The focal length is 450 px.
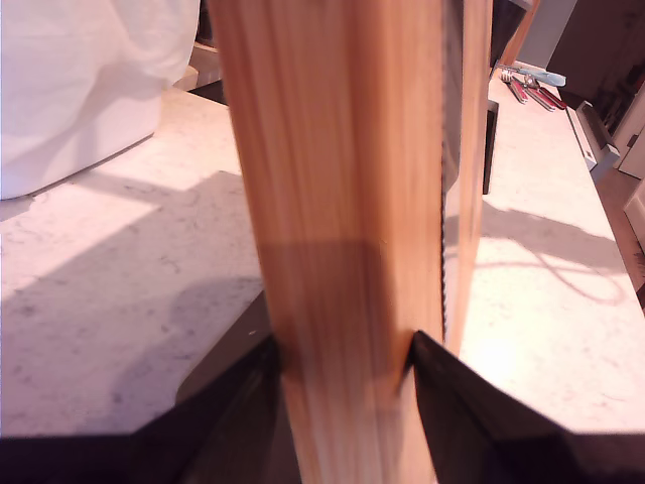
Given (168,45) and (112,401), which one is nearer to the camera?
(112,401)

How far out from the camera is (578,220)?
0.477m

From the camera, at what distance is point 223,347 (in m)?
0.241

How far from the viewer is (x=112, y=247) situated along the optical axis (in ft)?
0.941

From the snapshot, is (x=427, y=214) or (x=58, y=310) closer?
(x=427, y=214)

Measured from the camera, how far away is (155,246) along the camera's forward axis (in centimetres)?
29.7

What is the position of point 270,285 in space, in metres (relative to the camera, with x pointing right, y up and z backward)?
(-0.015, -0.008, -0.111)

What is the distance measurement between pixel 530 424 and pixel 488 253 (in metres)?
0.315

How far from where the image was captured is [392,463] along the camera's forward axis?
5.03 inches

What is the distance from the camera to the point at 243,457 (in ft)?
0.318

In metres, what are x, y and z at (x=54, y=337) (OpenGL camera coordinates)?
(-0.136, -0.042, -0.224)

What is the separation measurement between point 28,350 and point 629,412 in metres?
0.323

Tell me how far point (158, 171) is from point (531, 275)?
0.312 meters

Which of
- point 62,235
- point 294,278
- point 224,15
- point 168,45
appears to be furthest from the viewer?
point 168,45

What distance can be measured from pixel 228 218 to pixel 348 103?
26.7cm

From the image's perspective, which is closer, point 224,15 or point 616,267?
point 224,15

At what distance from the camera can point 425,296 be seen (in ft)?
0.471

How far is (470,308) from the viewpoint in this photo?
0.314m

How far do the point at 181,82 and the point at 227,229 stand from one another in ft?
1.074

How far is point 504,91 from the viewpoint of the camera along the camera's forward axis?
912 millimetres

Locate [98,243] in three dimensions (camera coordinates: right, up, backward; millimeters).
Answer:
(-147, 5, -286)

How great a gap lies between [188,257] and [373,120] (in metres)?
0.232

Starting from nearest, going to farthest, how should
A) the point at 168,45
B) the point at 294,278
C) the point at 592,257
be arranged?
the point at 294,278 < the point at 168,45 < the point at 592,257
